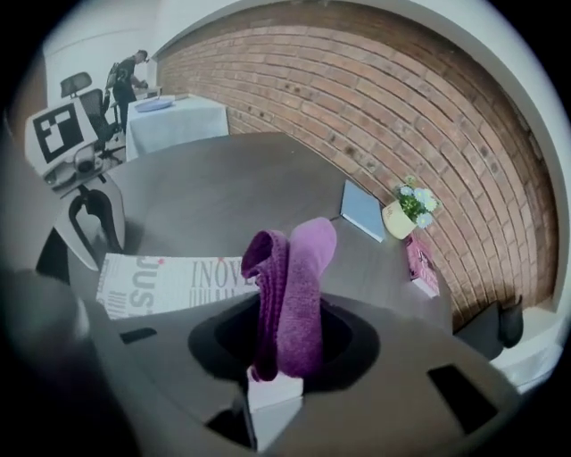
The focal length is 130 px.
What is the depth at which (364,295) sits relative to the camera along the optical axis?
21.5 centimetres

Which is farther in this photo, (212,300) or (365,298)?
(365,298)

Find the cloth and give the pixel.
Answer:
(294,286)

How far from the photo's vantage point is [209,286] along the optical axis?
0.405 feet

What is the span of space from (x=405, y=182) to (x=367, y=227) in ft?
0.941

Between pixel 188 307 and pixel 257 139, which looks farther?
pixel 257 139

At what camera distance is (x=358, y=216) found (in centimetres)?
33.8

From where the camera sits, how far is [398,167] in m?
0.380

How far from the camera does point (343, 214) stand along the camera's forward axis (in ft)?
1.062

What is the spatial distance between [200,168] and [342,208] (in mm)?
361

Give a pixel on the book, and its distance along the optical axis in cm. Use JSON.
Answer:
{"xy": [170, 276], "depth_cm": 11.3}

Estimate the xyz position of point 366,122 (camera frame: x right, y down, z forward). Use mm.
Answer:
(297, -378, 373)

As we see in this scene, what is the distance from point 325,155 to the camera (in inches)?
21.01

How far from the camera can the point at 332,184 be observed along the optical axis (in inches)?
16.26

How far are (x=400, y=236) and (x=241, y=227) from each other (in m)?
0.477

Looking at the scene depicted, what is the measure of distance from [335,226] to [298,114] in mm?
547

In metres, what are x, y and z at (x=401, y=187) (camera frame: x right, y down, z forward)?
(0.360, -0.119, 0.327)

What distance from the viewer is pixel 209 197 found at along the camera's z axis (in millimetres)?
228

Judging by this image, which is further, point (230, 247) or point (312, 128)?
point (312, 128)
